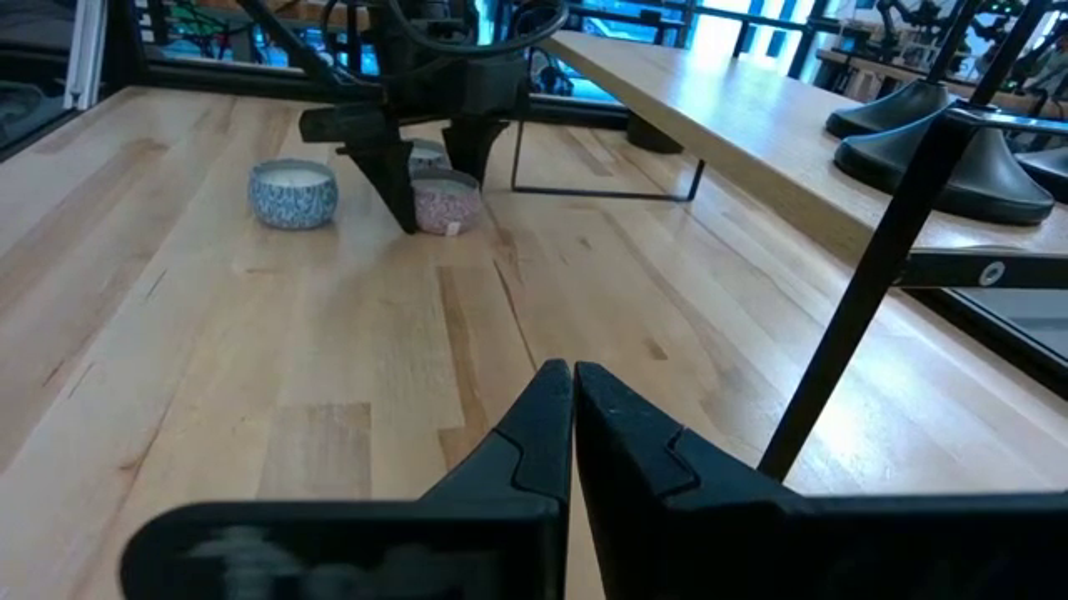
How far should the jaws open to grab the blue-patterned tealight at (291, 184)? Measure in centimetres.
5.9

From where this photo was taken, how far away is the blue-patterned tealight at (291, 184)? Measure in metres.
0.379

